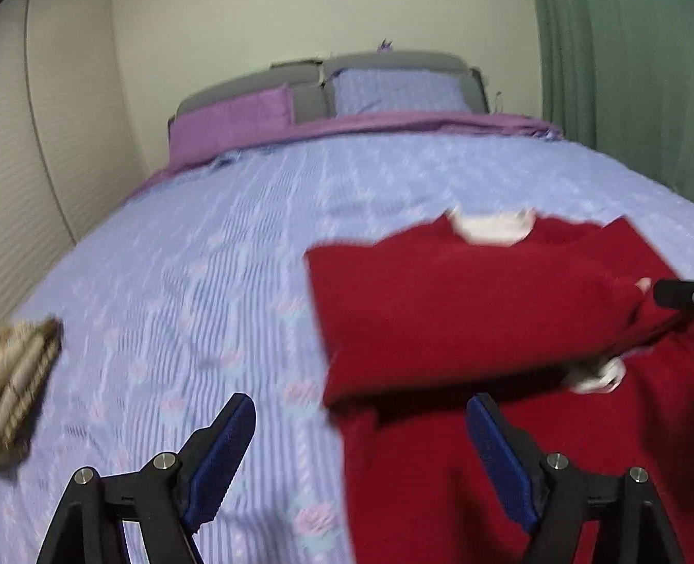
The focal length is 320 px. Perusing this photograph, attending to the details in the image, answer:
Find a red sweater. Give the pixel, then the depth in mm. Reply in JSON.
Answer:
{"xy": [493, 325], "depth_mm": 169}

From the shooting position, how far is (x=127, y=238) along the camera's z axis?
0.527 meters

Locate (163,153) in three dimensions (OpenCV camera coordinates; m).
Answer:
(-1.271, -0.924, 1.810)

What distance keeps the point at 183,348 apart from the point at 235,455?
19.2cm

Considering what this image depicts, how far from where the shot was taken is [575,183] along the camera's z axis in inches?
16.83

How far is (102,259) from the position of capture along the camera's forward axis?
47.6 cm

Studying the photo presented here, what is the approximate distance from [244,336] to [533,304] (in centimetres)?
21.5

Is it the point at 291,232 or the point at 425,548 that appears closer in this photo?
the point at 425,548

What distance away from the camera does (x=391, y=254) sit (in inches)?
9.67

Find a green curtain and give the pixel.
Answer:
(632, 83)

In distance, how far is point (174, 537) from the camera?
41 mm

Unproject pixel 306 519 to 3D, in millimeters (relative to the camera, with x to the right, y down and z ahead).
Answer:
(-23, 124, 132)

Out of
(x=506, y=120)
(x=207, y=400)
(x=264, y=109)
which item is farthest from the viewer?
(x=264, y=109)

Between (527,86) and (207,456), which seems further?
(527,86)

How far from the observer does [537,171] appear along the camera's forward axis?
47.6cm

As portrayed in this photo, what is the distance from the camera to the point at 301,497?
14.2cm

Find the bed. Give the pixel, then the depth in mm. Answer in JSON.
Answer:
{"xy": [210, 253], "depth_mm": 363}

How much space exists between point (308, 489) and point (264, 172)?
2.137ft

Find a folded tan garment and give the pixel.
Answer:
(4, 376)

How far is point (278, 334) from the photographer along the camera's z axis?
24.2 centimetres

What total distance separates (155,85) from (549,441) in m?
2.463
